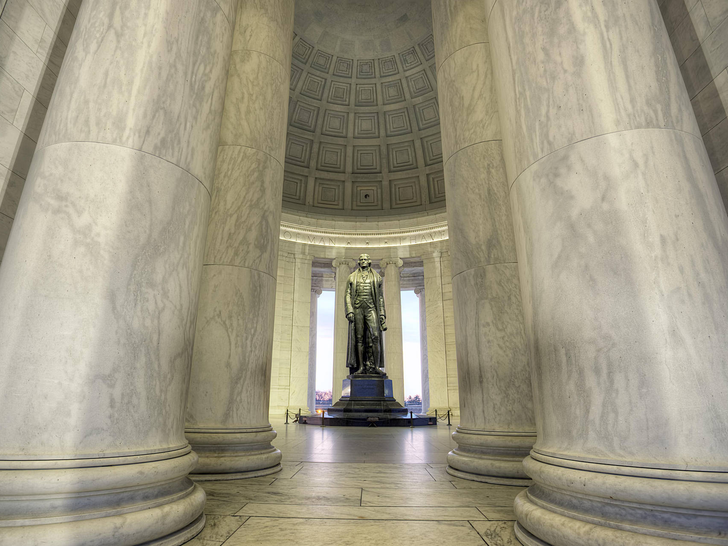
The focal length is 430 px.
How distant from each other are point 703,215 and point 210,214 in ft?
33.0

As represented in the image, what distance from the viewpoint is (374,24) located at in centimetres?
4160

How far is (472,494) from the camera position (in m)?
8.14

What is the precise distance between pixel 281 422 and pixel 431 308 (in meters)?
19.2

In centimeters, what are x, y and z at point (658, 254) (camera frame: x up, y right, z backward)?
(20, 320, -477)

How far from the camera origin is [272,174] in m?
12.5

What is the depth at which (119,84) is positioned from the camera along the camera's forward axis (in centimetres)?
558

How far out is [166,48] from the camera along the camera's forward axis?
5983 mm

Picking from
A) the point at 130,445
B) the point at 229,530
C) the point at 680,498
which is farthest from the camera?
the point at 229,530

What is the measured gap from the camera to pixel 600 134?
5325 mm

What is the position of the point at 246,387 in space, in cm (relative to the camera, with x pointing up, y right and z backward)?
(-276, -283, -1016)

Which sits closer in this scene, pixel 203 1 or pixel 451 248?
pixel 203 1

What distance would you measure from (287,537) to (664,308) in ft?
17.2

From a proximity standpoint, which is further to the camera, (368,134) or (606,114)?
(368,134)

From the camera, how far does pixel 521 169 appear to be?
624 centimetres

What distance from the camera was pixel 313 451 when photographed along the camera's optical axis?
1433 cm

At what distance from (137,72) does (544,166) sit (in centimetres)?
565

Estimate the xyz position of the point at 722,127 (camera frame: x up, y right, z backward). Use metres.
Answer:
(2.71, 6.67, -8.21)

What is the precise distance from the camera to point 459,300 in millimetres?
11496

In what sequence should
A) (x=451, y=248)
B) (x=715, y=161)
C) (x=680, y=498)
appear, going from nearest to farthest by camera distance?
(x=680, y=498) → (x=715, y=161) → (x=451, y=248)

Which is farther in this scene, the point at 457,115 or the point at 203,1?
the point at 457,115

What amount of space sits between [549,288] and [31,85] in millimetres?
10539

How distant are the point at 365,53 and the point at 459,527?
47.0 meters
